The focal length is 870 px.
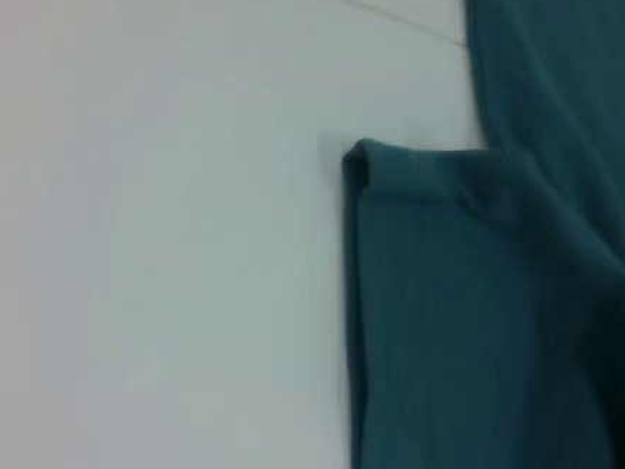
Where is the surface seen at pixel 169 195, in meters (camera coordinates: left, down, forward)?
(0.039, -0.011, 0.239)

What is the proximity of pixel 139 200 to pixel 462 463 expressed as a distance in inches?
4.38

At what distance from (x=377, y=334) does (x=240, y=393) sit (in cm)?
4.6

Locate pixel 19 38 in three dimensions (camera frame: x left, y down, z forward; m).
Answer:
(0.082, -0.055, 0.246)

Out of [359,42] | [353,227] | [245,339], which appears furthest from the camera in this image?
[359,42]

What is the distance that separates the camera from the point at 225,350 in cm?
22.1

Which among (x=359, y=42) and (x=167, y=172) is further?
(x=359, y=42)

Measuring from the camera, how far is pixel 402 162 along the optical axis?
267 mm

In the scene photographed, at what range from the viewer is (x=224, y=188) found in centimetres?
24.9

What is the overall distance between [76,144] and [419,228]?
0.104 m

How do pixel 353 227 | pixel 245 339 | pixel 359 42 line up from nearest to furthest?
pixel 245 339, pixel 353 227, pixel 359 42

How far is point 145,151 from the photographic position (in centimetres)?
24.4

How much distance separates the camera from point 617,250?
0.305m

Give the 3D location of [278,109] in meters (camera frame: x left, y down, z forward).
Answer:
(0.011, -0.039, 0.275)

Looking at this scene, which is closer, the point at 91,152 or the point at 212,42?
the point at 91,152

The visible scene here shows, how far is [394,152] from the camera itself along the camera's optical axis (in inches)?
10.49

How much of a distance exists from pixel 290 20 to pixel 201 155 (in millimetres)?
72

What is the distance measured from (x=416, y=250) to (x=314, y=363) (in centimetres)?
5.4

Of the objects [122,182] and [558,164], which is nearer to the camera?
[122,182]

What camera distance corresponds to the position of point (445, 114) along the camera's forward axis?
1.011 ft

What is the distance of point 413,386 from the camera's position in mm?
238

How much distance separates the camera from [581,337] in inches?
10.64

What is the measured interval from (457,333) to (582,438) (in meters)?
0.045
